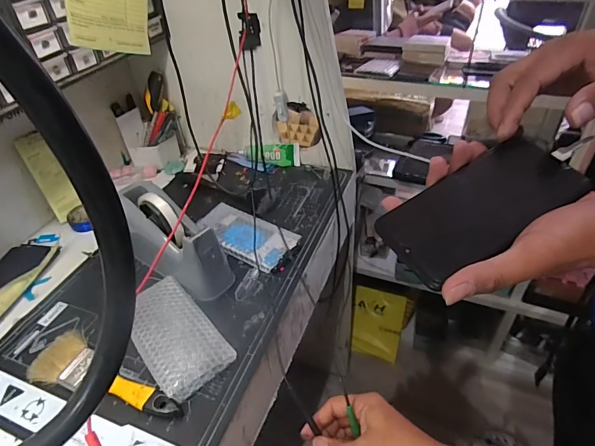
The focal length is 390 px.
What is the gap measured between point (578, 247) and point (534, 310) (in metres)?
0.952

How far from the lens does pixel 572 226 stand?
0.254m

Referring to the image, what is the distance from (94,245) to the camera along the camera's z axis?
645mm

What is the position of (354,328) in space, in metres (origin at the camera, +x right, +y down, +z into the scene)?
(0.188, 0.354, 1.314)

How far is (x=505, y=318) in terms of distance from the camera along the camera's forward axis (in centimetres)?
111.4

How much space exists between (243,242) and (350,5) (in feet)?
3.500

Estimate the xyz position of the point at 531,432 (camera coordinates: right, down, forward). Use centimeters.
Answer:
(64.4, 57.8, 109.6)

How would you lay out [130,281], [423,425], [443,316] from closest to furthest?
[130,281] → [423,425] → [443,316]

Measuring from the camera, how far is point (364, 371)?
1.290m

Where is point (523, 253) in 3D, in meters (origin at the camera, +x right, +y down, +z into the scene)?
(0.147, 0.020, 0.259)

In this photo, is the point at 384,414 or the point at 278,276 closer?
the point at 384,414

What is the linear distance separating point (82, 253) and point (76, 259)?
1.5 centimetres

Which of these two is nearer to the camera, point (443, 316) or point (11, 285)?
point (11, 285)

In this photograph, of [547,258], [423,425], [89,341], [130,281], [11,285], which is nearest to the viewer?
[130,281]

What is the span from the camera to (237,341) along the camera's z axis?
48.9 cm

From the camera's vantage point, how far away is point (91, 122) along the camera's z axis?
2.508ft

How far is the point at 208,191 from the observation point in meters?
0.745

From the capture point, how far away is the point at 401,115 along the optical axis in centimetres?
134.7

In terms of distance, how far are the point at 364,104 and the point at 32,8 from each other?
1.004 m

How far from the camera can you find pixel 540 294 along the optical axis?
3.522ft

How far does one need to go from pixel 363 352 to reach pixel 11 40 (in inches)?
50.81

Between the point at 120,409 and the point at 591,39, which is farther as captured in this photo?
the point at 120,409

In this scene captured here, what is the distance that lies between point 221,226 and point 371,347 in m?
0.853
